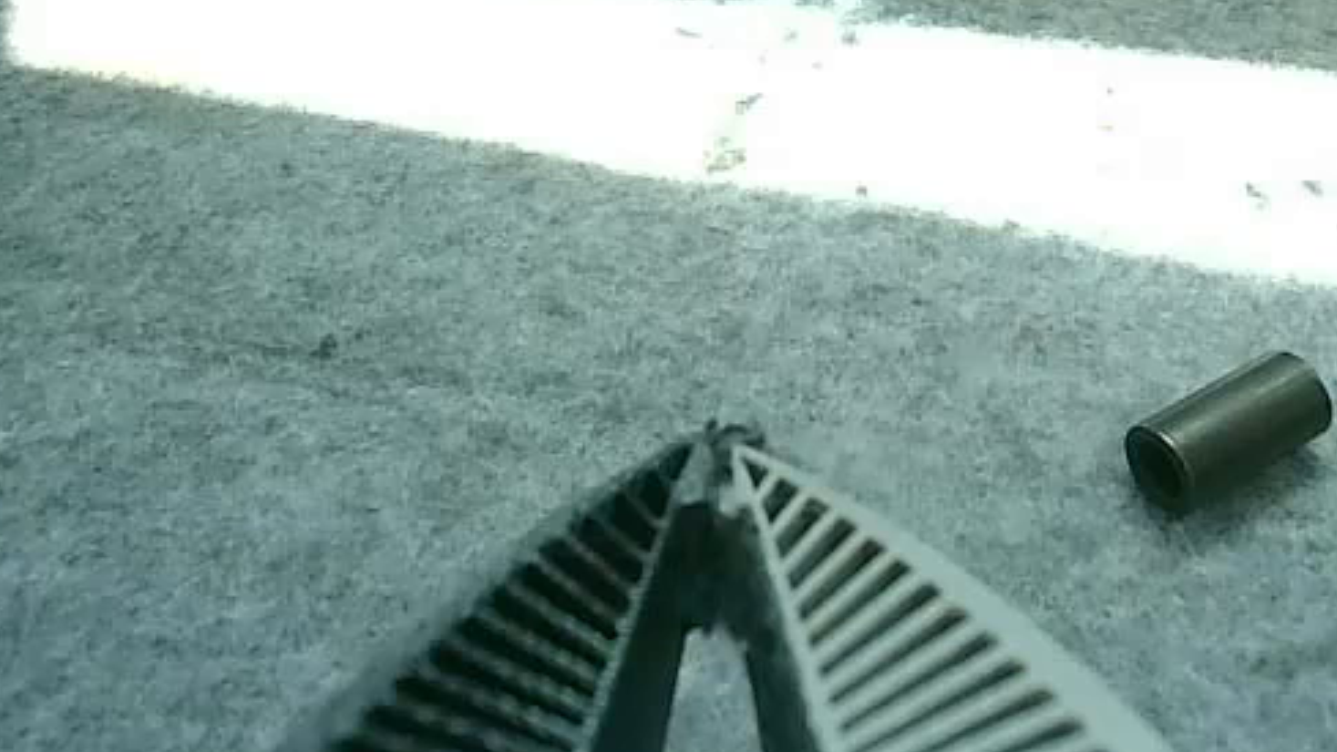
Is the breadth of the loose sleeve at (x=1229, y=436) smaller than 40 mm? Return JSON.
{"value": true}
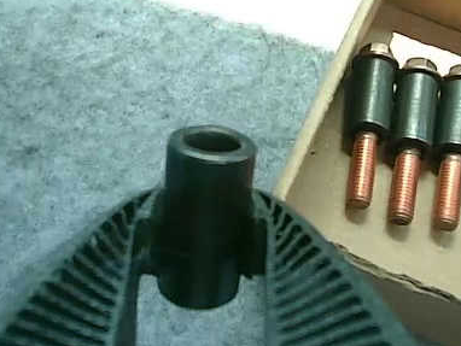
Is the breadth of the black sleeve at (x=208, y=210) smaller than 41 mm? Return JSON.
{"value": true}
